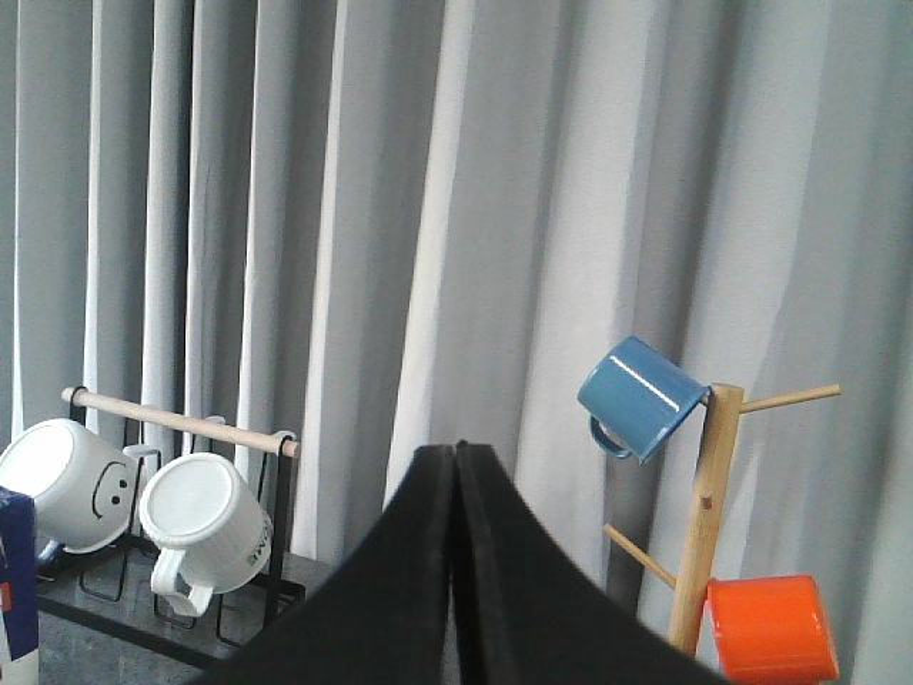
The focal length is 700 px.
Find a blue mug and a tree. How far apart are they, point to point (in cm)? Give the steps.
Blue mug: at (641, 396), depth ≈ 48.8 cm
Tree: at (708, 514), depth ≈ 49.0 cm
Offset across the image ≈ 9.4 cm
Depth offset = 49.0 − 48.8 = 0.2 cm
Straight-line distance = √(offset across the image² + depth offset²) = √(9.4² + 0.2²) = 9.4 cm
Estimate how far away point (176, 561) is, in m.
0.52
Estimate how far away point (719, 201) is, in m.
0.60
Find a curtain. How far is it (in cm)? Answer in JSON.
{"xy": [428, 213], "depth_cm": 66.1}
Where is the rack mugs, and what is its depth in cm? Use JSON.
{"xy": [207, 528], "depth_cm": 52.3}
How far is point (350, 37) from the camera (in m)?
0.66
